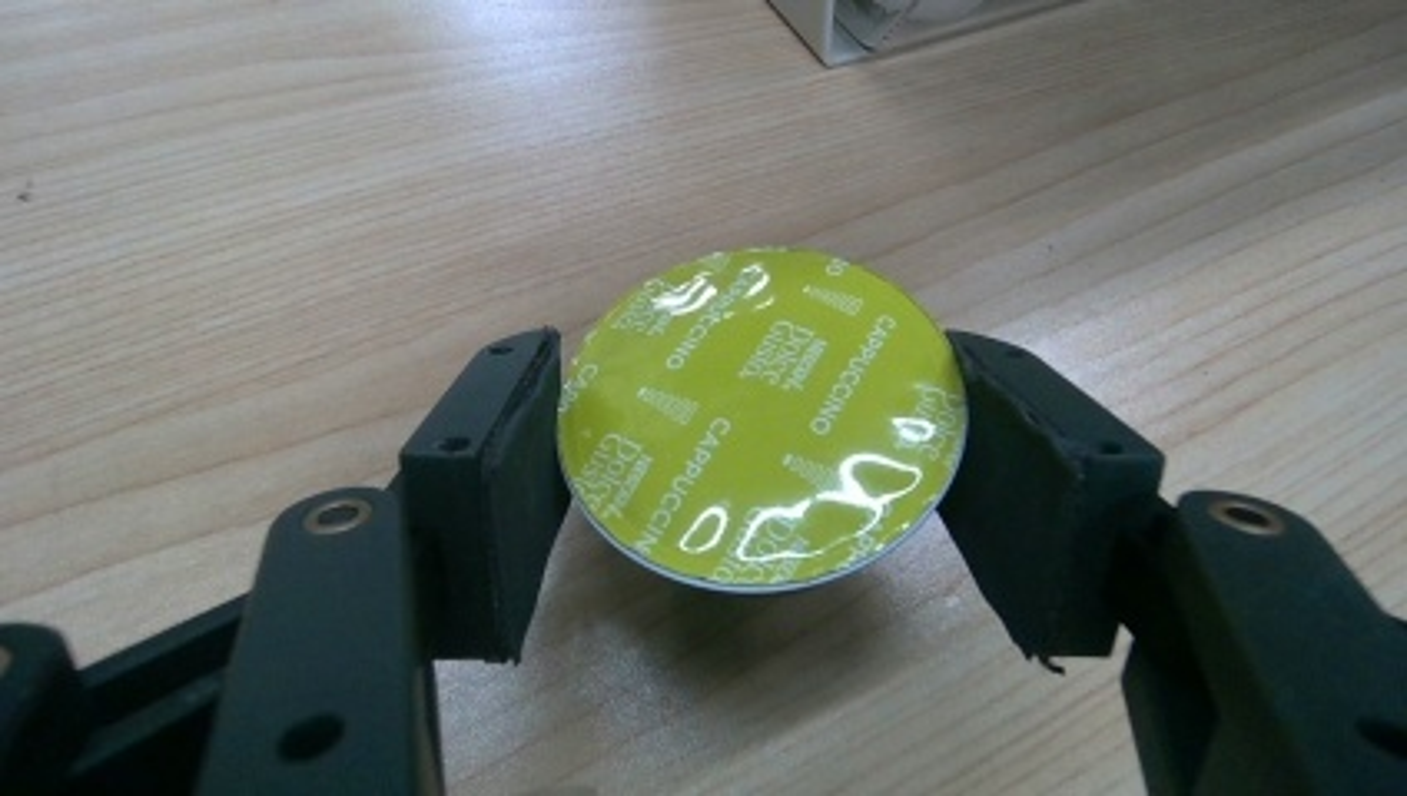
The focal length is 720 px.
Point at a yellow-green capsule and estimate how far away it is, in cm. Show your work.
Position in the image: (764, 412)
Edge pixels: (559, 421), (963, 421)
Size in pixels = 963 - 559 = 404 px
Real size ≈ 5.0 cm
Distance = focal length · real size / size in pixels = 720 · 5.0 / 404 = 8.9 cm
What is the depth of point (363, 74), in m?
0.177
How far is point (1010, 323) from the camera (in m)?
0.149
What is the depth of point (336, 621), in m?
0.057
